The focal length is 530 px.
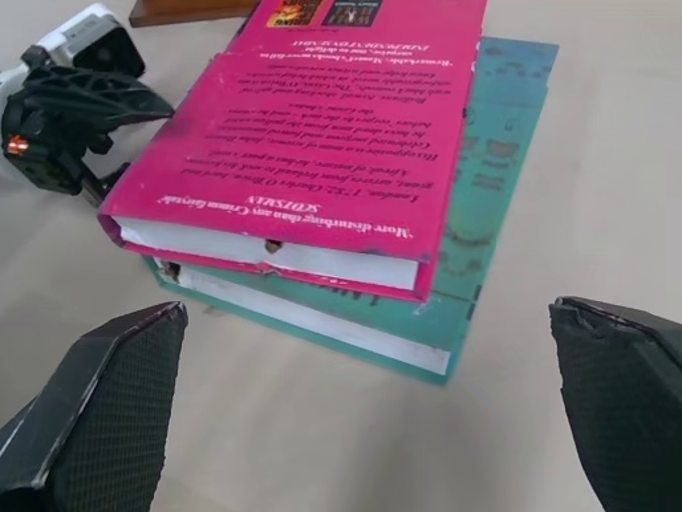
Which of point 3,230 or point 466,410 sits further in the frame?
point 3,230

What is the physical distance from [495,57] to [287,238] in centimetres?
19.9

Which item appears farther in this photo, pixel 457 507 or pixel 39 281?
pixel 39 281

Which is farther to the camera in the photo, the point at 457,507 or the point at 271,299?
the point at 271,299

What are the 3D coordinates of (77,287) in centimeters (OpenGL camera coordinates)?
(-15.3, -1.8, -29.6)

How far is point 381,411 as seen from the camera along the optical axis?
0.234m

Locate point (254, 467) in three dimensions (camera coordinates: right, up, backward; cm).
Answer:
(-3.8, -9.3, -22.6)

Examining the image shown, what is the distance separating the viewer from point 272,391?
246 mm

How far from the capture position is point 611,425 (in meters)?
0.080

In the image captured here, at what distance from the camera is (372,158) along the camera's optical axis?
24.1cm

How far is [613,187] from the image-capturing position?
29.0 centimetres

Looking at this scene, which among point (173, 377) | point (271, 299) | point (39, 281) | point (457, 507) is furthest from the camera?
point (39, 281)

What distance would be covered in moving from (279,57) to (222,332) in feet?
0.528

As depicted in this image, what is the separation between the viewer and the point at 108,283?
0.296 meters

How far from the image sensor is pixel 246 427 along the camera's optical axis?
23.7 centimetres

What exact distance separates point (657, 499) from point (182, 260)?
0.216 metres

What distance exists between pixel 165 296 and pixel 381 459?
0.147 meters

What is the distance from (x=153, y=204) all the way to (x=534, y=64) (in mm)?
237

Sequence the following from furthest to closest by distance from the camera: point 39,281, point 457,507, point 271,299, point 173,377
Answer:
point 39,281, point 271,299, point 457,507, point 173,377

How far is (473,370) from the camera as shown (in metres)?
0.239

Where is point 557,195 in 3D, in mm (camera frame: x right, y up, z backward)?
(118, 33, -291)

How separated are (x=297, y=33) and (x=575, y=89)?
0.180 metres

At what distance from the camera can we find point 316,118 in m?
0.264
